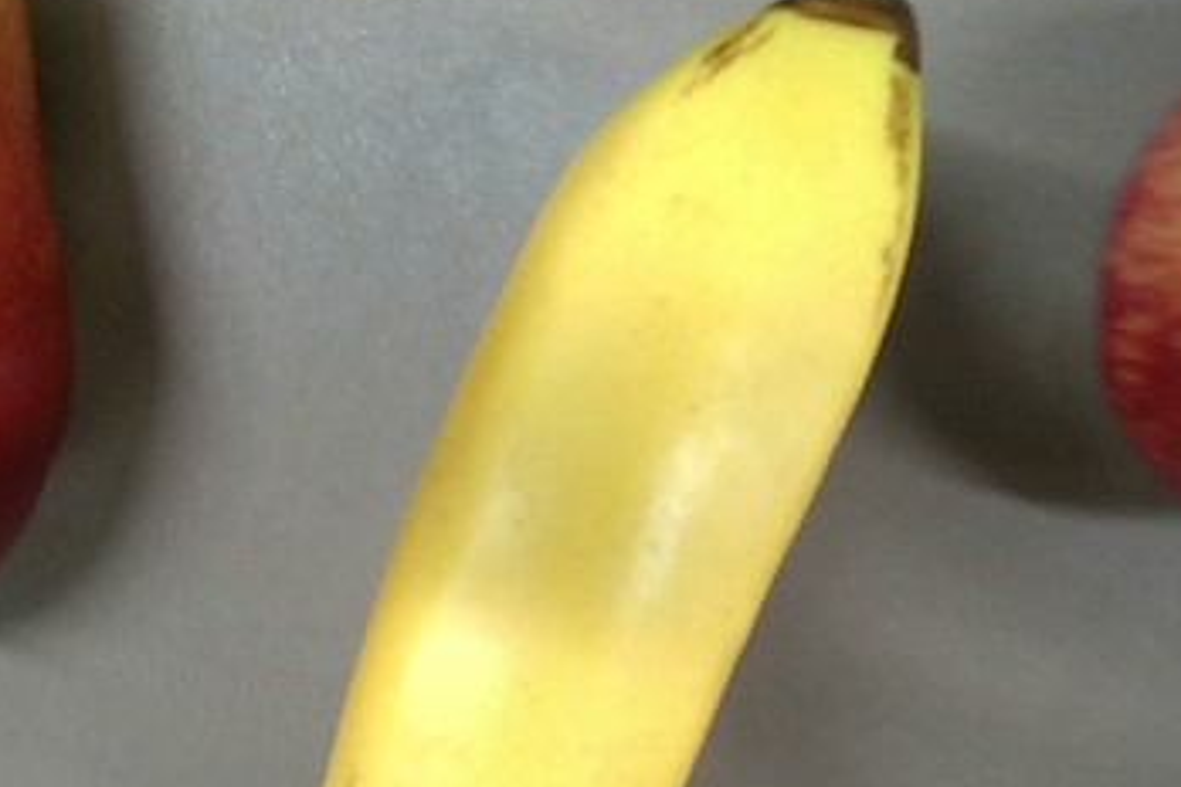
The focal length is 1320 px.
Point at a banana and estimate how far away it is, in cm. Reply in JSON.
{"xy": [670, 368], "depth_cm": 11.7}
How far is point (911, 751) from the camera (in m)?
0.210
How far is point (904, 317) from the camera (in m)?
0.197
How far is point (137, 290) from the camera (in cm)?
21.7
